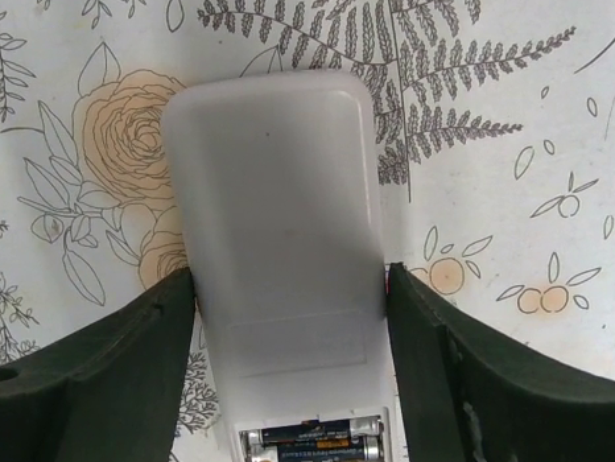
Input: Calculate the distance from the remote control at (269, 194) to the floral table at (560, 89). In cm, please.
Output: 8.6 cm.
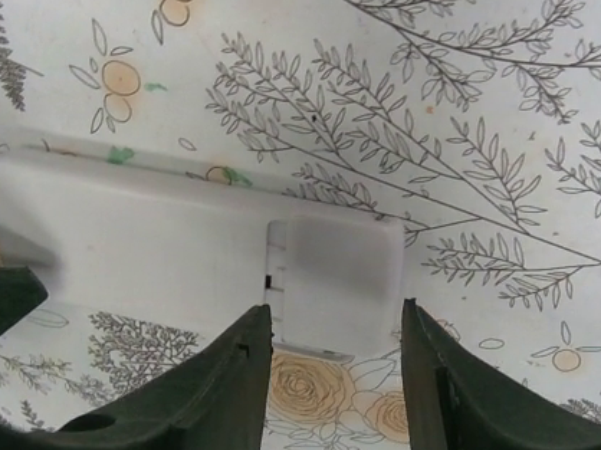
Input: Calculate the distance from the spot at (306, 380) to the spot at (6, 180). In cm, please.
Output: 12.6 cm.
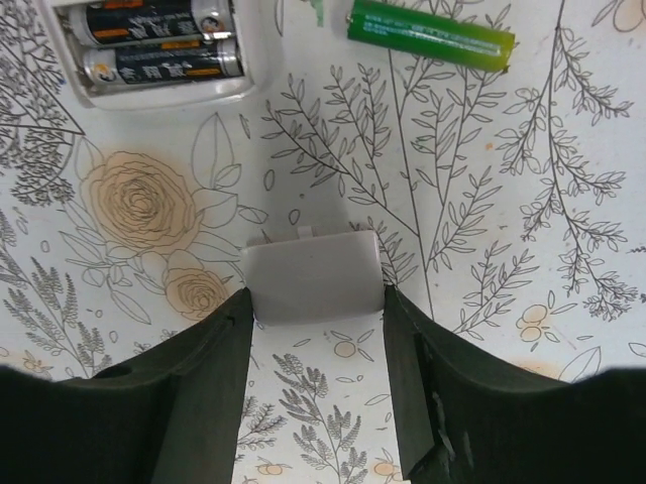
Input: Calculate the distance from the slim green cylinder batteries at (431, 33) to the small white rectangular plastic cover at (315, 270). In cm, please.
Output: 8.1 cm.
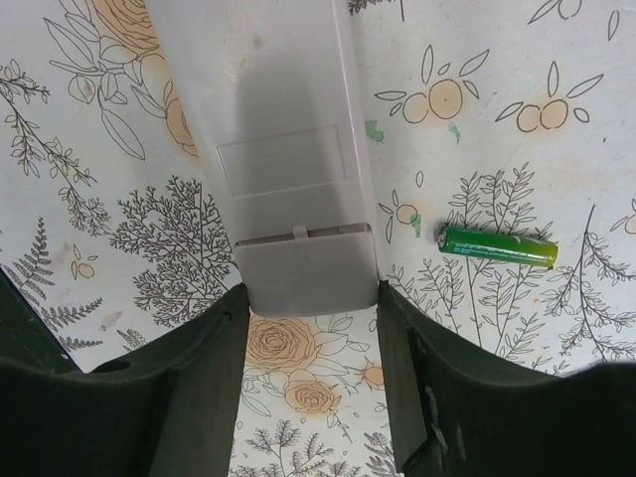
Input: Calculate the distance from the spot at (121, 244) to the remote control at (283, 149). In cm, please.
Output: 8.7 cm.
